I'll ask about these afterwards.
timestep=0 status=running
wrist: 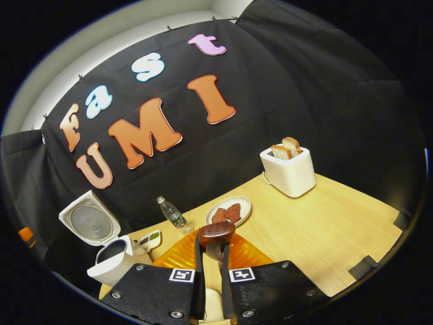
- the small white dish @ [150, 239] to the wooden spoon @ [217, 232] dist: 67 cm.
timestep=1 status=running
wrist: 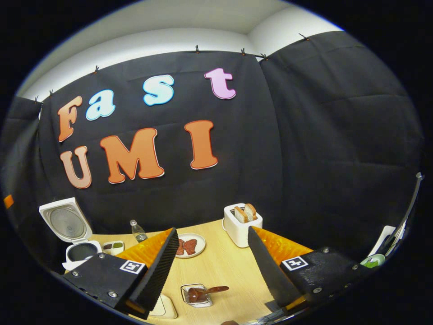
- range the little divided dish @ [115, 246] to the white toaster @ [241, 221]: 72 cm.
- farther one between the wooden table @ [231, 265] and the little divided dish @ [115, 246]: The little divided dish.
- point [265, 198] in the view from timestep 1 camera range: 99 cm.
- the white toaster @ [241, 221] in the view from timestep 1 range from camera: 52 cm.
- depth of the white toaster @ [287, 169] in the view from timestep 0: 39 cm.
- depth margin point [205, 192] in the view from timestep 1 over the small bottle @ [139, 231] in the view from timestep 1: 33 cm.
